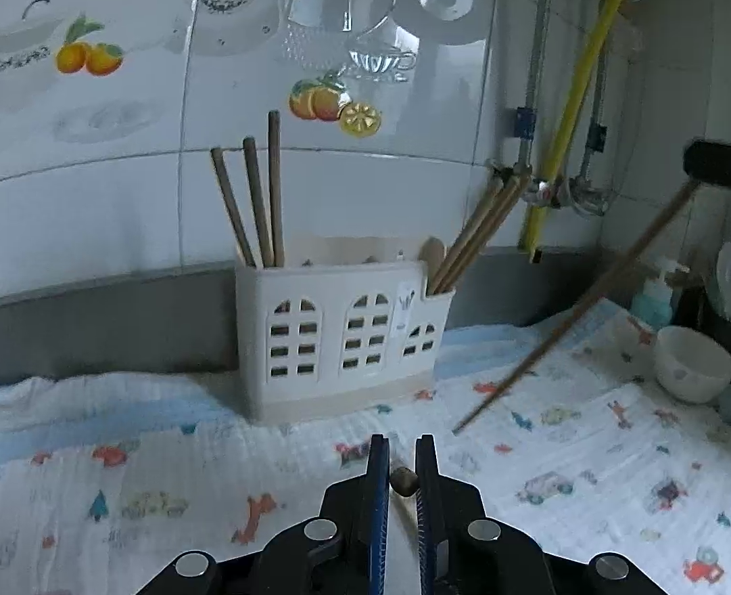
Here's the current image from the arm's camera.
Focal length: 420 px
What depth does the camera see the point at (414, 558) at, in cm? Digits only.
22.6
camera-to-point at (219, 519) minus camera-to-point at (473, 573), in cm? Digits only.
17.6
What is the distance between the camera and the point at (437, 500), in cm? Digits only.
8.5
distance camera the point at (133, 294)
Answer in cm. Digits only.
33.8
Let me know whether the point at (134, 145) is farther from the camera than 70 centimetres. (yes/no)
no
